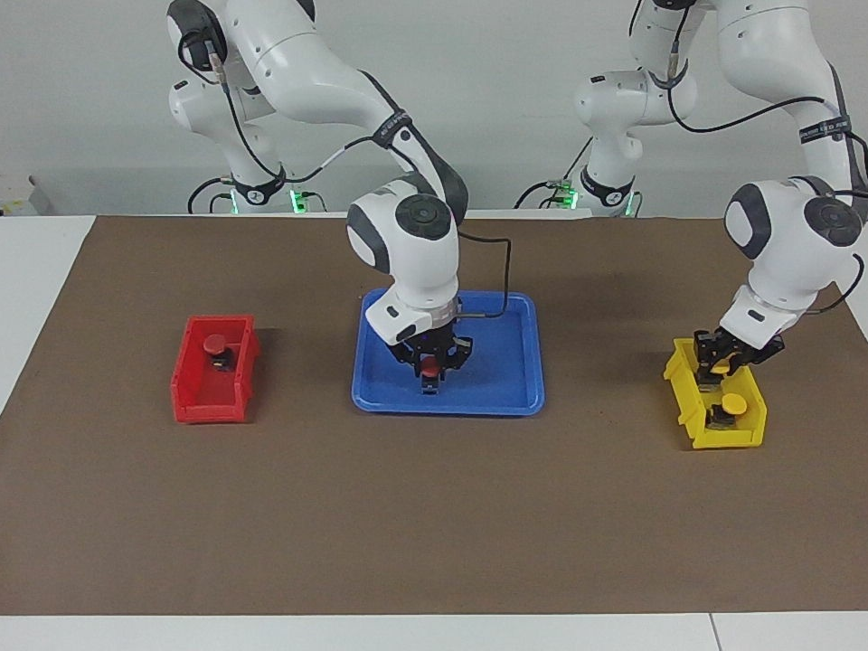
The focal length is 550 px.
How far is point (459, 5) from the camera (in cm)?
148.0
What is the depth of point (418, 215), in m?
0.666
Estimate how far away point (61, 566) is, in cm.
81.0
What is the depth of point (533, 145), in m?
1.852
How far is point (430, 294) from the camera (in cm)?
72.9
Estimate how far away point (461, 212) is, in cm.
78.4
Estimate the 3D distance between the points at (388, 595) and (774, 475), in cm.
65.0
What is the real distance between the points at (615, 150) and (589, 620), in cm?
92.1
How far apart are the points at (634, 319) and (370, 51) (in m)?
1.066
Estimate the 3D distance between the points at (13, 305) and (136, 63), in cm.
85.6
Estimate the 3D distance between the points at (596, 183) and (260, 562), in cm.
105.2
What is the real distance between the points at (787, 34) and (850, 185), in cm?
21.6
